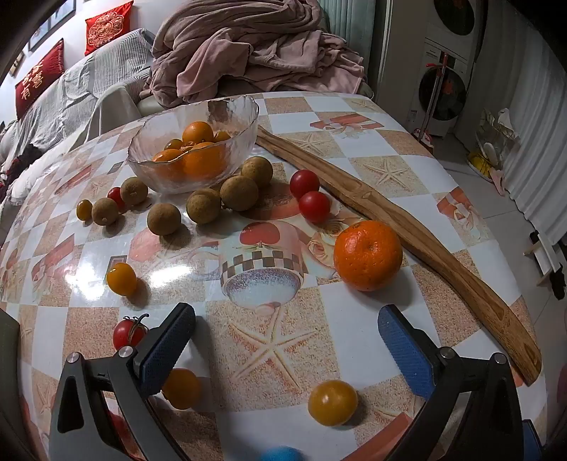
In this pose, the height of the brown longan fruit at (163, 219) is 2.1 cm.
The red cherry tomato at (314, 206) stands 1.7 cm high.
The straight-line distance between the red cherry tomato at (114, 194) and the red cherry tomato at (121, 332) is 13.6 cm.
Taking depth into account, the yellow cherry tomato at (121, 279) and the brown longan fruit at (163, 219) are 4.9 cm apart.
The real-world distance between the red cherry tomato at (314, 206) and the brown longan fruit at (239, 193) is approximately 5.1 cm.
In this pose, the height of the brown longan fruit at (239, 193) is 2.3 cm.
